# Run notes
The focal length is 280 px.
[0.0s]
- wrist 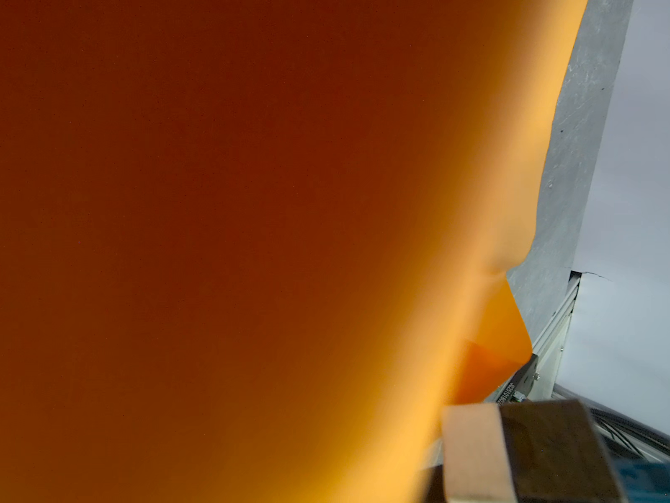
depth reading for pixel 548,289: 40.3 cm
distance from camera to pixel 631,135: 38.8 cm
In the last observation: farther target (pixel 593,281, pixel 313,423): pixel 593,281
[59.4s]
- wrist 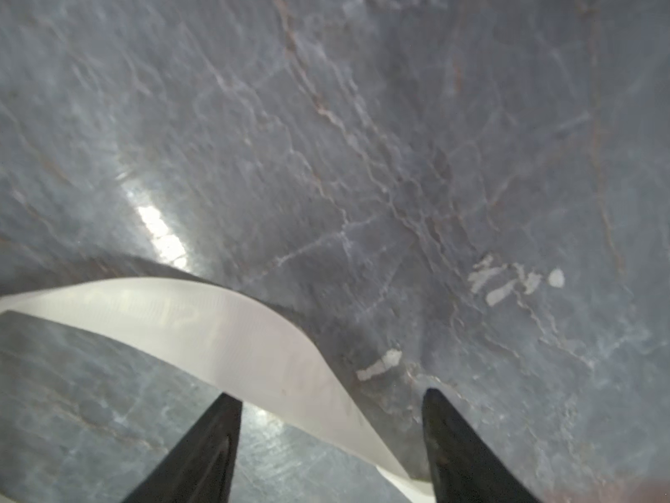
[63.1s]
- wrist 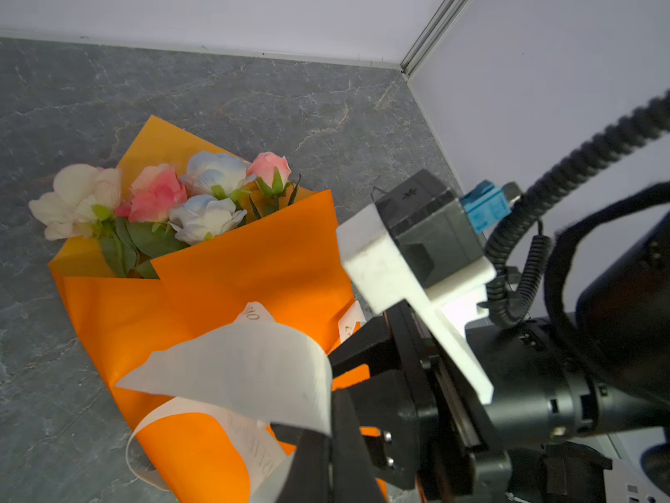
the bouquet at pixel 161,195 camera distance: 30.0 cm
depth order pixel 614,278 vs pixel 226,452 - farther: pixel 226,452
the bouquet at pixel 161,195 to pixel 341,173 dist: 29.4 cm
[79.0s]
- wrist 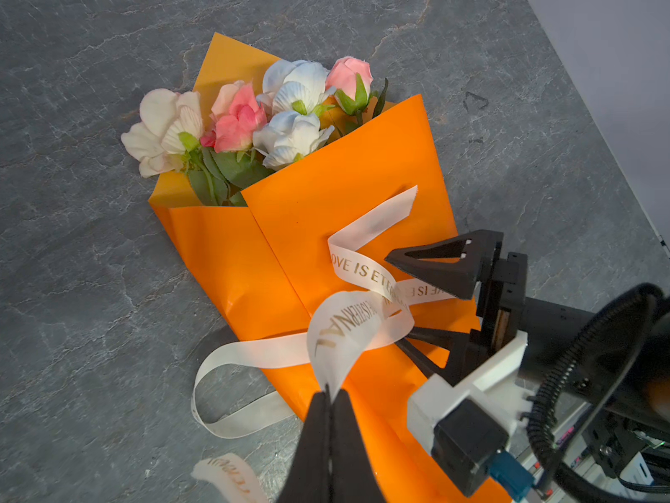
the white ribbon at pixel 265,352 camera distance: 26.1 cm
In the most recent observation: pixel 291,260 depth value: 26.9 cm
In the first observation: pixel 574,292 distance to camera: 54.5 cm
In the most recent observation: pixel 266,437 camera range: 27.6 cm
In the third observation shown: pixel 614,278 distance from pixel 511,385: 6.0 cm
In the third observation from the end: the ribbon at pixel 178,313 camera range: 8.4 cm
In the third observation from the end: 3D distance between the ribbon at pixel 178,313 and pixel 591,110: 13.4 cm
